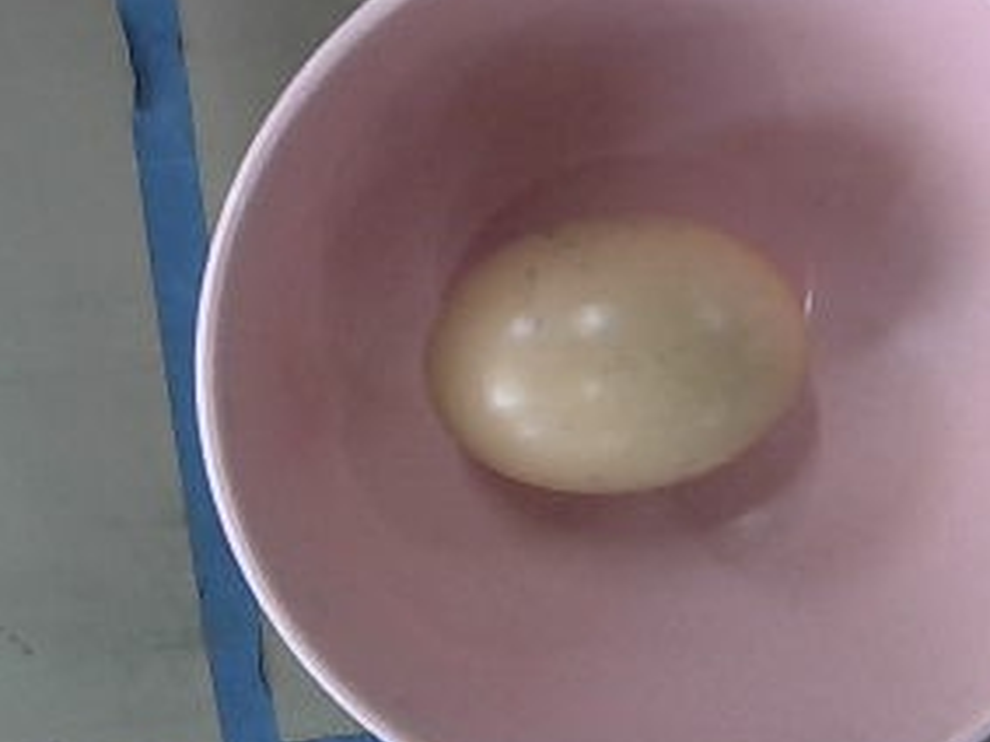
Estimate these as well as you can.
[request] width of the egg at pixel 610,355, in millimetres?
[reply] Looks like 58 mm.
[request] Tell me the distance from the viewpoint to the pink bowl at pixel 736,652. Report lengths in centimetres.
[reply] 25.9 cm from the camera.
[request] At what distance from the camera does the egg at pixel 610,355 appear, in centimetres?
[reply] Looks like 24.3 cm.
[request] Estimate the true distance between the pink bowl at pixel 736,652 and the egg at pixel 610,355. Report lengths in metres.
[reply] Roughly 0.056 m in a straight line.
